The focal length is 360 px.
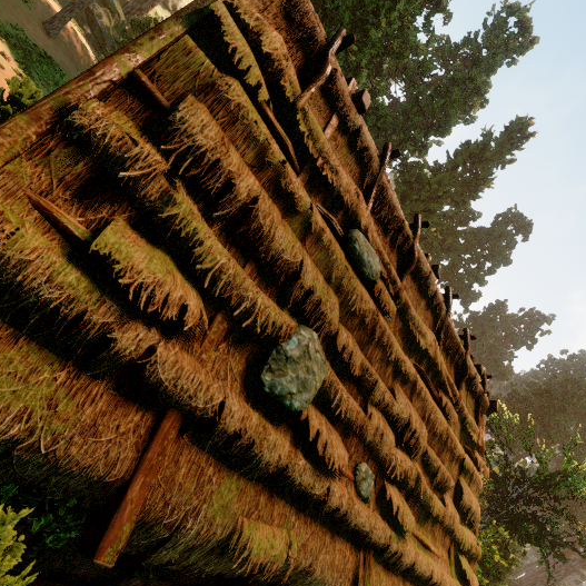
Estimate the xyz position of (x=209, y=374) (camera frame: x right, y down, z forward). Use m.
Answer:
(-0.75, 0.72, 3.10)

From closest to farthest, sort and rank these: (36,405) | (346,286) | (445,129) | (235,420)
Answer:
(36,405) → (235,420) → (346,286) → (445,129)

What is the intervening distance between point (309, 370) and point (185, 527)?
1.89 m

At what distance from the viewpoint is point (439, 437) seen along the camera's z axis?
303 inches

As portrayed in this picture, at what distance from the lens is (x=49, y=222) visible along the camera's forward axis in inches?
88.3

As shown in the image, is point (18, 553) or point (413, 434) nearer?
point (18, 553)

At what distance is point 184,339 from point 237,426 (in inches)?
37.1

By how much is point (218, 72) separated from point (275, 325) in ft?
8.53

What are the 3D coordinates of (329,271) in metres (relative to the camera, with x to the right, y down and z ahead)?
(0.48, -0.28, 4.86)

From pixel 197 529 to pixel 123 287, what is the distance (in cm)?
213

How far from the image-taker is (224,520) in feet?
10.3

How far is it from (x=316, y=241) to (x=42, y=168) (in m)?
3.08

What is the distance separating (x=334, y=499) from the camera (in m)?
4.28

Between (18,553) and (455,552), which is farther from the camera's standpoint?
(455,552)

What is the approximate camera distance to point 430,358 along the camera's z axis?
784 cm

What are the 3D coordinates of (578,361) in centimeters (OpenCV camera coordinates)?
(5281, 1289, 7003)

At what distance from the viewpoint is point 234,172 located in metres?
3.50

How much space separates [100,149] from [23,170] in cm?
51

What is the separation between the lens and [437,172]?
150 ft

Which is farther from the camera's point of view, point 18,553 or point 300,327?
point 300,327

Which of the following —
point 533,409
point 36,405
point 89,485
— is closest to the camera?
point 36,405

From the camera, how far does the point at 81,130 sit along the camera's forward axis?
2.45 meters

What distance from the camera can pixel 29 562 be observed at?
9.99ft
